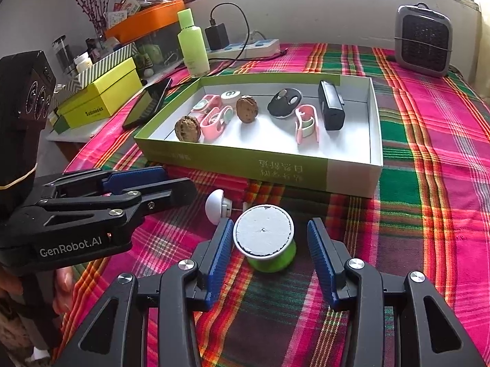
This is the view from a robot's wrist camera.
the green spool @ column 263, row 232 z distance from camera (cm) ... 11.2
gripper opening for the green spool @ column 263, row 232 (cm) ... 3.2
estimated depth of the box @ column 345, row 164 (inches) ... 5.2
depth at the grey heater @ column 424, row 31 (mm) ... 237
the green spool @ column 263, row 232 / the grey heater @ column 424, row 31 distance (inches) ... 16.4
